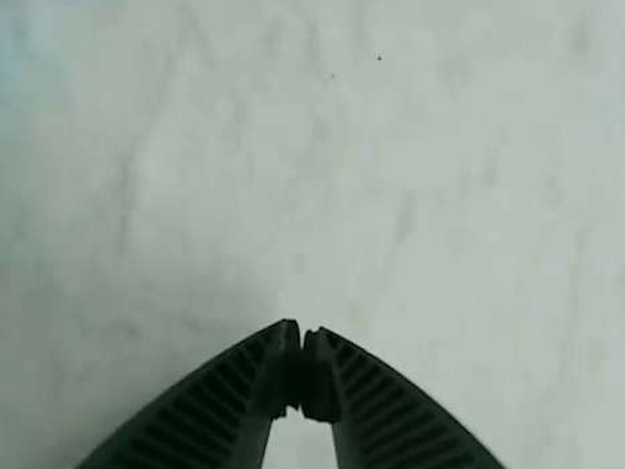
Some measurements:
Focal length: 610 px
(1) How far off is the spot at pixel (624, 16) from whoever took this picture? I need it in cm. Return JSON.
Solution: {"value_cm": 19.8}
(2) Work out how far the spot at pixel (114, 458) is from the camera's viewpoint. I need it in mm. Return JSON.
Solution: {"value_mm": 91}
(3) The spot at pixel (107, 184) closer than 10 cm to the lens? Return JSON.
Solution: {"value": false}
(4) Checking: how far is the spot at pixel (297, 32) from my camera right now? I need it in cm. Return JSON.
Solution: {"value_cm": 17.8}
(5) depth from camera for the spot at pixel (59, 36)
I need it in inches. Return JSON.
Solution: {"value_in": 6.5}
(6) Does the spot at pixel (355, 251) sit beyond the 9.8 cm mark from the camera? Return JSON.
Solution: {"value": true}
